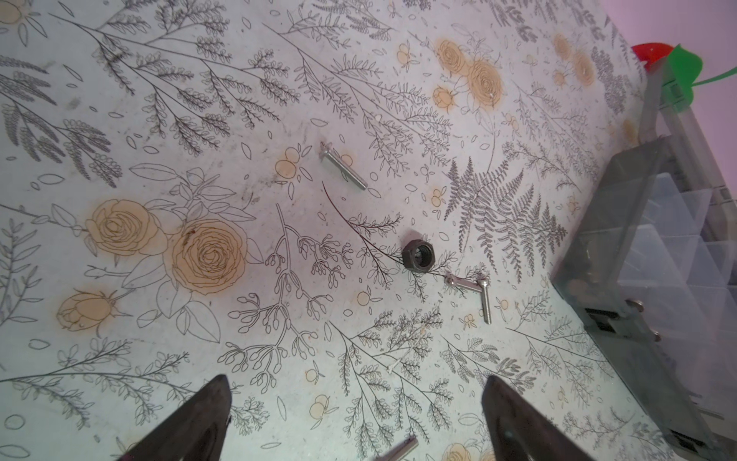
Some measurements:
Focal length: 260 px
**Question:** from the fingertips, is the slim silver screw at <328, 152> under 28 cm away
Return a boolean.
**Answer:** true

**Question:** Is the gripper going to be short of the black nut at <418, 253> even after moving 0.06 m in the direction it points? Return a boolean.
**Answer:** true

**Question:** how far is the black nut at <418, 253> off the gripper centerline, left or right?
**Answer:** right by 1.7 in

